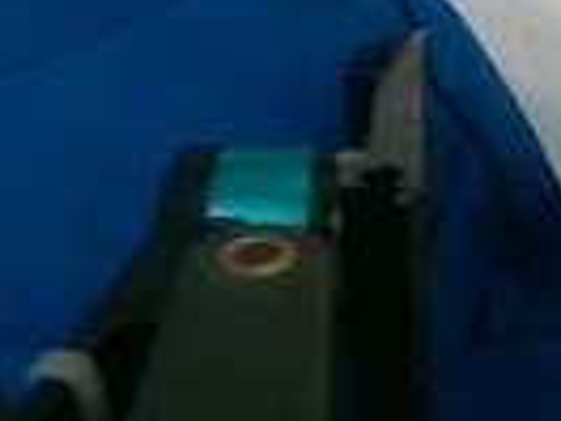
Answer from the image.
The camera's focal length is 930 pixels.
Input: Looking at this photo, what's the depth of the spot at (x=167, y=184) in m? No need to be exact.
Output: 0.09 meters
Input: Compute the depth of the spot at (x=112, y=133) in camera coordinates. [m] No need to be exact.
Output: 0.12 meters
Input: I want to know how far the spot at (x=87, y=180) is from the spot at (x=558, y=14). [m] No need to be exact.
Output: 0.06 meters
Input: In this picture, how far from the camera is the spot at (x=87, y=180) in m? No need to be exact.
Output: 0.12 meters
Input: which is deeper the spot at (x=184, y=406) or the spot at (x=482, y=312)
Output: the spot at (x=482, y=312)
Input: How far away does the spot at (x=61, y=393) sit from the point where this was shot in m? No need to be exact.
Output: 0.07 meters
